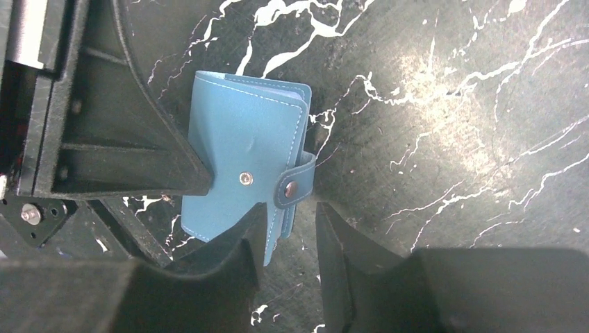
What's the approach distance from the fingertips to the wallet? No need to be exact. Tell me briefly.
The along-axis distance from the fingertips to the wallet works out to 5 centimetres.
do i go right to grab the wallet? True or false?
False
